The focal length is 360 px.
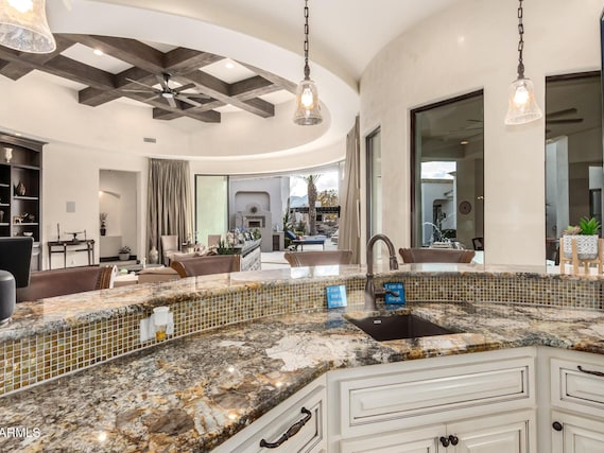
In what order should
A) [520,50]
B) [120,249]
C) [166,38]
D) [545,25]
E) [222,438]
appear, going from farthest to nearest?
1. [120,249]
2. [166,38]
3. [545,25]
4. [520,50]
5. [222,438]

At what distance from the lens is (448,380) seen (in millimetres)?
1203

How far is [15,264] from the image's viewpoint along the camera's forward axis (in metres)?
1.02

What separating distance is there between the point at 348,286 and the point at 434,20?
2715 mm

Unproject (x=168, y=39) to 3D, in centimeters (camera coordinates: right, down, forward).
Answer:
(-118, -165, 315)

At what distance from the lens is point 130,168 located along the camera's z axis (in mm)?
8054

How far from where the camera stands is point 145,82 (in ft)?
17.8

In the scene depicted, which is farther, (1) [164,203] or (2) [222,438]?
(1) [164,203]

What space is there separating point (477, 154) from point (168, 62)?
3.90 meters

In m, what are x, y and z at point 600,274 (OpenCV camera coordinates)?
(1.53, 0.25, 1.81)

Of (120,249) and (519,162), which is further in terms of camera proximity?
(120,249)

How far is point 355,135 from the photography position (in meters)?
5.37

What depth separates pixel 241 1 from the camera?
2959mm

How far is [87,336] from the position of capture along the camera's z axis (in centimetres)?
107

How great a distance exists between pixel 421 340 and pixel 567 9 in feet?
8.92

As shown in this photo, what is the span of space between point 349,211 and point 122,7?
12.9 ft

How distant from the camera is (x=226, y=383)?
3.12ft

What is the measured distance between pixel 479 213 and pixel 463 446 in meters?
2.26

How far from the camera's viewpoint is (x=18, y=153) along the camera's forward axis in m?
6.41

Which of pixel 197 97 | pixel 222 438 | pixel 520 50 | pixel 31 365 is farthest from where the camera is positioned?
pixel 197 97

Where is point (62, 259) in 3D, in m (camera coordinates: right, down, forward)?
(-4.70, 0.65, 7.01)

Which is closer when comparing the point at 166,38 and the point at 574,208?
the point at 574,208

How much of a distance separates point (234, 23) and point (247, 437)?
10.5ft
